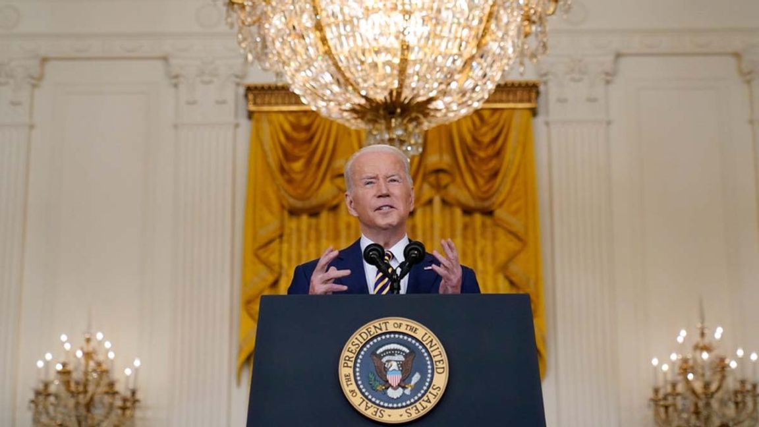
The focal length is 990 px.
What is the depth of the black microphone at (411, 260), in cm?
285.4
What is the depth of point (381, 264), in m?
2.857
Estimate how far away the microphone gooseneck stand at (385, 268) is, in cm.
285.5
